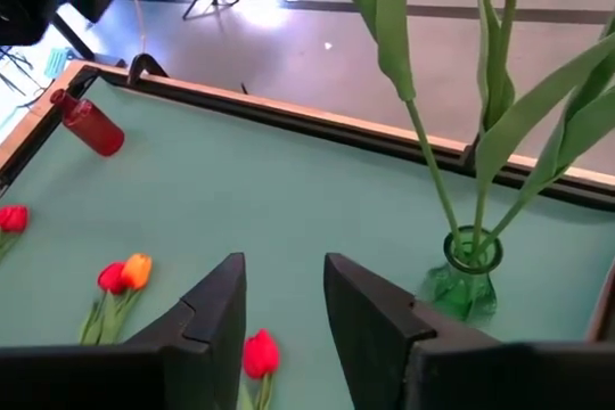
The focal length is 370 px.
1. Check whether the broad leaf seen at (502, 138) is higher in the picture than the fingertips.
Yes.
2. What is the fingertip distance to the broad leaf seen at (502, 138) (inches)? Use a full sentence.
From the fingertips, the distance to the broad leaf seen at (502, 138) comes to 6.1 in.
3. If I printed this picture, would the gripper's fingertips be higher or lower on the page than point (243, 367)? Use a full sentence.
The gripper's fingertips are higher in the picture.
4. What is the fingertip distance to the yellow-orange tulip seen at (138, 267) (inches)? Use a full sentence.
From the fingertips, the distance to the yellow-orange tulip seen at (138, 267) comes to 16.1 in.
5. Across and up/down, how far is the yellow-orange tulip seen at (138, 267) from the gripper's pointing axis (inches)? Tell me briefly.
It's 6.5 in to the left and 7.4 in down.
